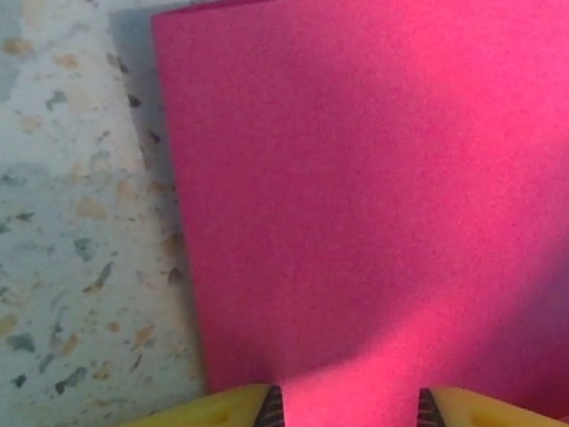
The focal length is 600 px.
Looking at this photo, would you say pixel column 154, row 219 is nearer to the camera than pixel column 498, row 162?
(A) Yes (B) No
A
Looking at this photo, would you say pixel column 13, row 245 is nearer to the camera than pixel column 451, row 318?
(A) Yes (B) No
A
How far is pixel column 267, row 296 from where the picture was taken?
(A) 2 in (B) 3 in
B
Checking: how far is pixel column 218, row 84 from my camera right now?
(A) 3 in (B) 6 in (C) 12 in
A
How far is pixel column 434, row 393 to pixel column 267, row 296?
1 in
